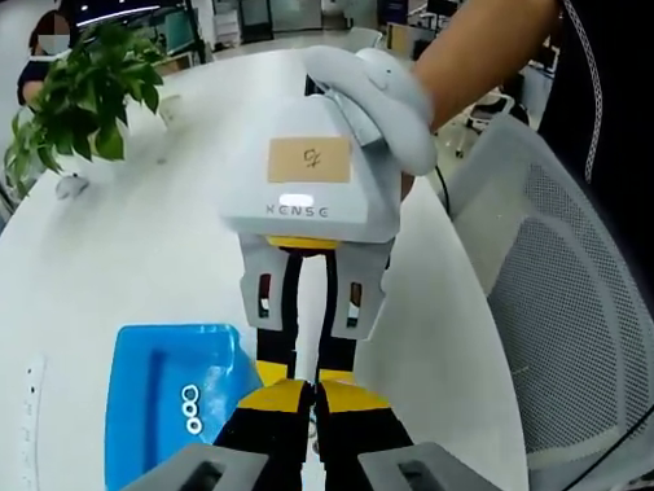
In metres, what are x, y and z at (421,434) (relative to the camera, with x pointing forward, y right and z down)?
(0.182, 0.083, 0.159)

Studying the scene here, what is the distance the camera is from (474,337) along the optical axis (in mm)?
239

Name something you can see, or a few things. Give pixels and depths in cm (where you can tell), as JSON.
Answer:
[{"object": "blue container", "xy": [150, 373], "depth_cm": 20.7}, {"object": "potted plant", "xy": [87, 93]}, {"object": "mesh chair", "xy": [579, 307]}]

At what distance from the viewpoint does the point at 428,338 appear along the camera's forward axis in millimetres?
242

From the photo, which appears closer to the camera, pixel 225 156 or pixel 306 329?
pixel 306 329

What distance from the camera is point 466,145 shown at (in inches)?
75.30

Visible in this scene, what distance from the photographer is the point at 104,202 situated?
0.399m

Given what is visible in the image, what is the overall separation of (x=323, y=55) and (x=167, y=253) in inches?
12.65

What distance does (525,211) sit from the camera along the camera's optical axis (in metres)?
0.271

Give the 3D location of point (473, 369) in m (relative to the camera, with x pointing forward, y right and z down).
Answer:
(0.217, 0.143, 0.117)

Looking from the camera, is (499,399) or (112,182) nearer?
(499,399)

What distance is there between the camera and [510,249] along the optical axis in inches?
11.46

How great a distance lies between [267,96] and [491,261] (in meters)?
0.676

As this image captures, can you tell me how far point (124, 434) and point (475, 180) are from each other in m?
0.491

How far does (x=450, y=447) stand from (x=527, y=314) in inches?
6.90

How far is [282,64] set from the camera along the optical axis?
0.980 meters

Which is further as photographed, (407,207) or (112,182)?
(112,182)

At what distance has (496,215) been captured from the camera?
31.3 cm
